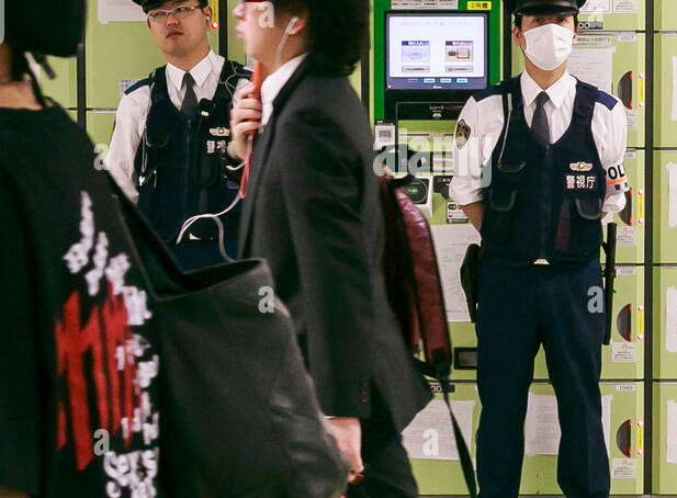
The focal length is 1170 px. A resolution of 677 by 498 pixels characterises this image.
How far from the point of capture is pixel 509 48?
417cm

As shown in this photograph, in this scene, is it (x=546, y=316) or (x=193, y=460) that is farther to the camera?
(x=546, y=316)

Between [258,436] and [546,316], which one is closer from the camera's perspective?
[258,436]

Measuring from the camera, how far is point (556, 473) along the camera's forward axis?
13.5 ft

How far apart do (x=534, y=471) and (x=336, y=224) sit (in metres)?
2.34

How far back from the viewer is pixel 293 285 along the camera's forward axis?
2167 millimetres

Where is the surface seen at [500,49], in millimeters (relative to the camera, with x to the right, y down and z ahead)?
(583, -715, 4168)

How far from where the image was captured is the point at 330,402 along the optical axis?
2.08m

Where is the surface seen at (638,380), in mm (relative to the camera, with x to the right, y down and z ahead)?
(1080, 474, 4184)

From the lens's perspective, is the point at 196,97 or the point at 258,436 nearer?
the point at 258,436

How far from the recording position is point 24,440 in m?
1.09

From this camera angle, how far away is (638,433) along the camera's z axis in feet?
13.7

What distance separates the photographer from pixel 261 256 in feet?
7.30

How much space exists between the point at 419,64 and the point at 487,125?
1.23 feet

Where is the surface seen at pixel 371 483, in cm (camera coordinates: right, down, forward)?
(6, 44, 225)

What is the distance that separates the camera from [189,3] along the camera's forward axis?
13.5ft

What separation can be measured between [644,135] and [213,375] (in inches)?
125

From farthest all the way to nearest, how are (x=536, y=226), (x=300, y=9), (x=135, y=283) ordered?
(x=536, y=226) > (x=300, y=9) > (x=135, y=283)

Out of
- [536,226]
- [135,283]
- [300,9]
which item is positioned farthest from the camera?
[536,226]

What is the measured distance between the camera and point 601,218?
13.0ft

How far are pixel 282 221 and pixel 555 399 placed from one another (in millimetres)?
2235

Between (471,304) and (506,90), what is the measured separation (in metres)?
0.75

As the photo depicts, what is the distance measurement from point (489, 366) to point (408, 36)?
3.98 feet
